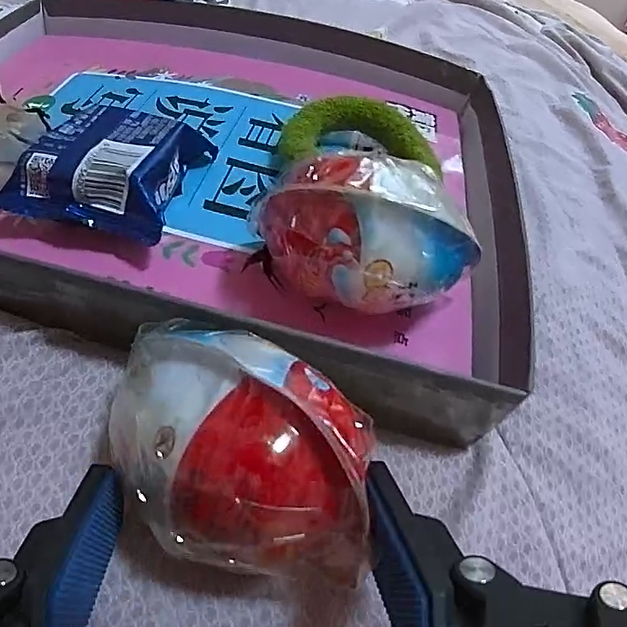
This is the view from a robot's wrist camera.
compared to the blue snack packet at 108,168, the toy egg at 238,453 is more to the right in this shot.
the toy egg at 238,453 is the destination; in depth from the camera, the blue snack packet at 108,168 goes closer
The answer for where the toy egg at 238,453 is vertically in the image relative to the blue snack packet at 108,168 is down.
